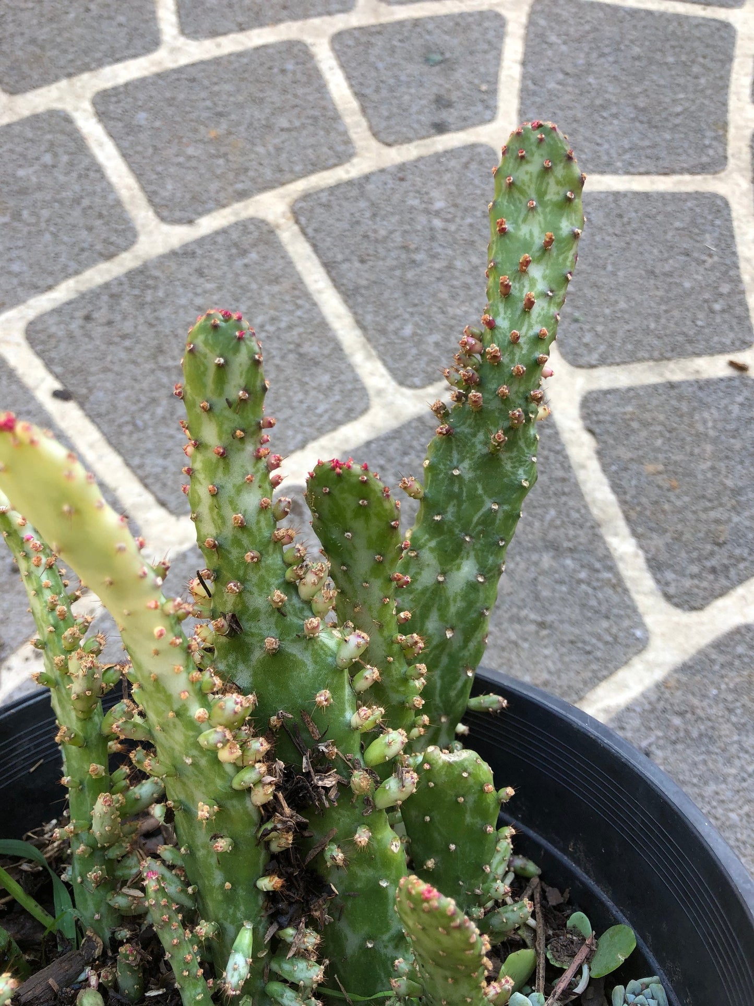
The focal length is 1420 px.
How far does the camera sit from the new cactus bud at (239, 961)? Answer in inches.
roughly 15.4 in
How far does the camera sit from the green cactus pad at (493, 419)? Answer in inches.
roughly 18.0 in
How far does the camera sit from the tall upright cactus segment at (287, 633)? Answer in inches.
roughly 15.9 in
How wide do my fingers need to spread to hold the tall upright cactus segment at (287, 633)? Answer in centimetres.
roughly 4.3 cm
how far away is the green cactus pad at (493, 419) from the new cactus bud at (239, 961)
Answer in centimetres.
roughly 18.2 cm
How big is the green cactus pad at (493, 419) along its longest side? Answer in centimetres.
roughly 20.1 cm
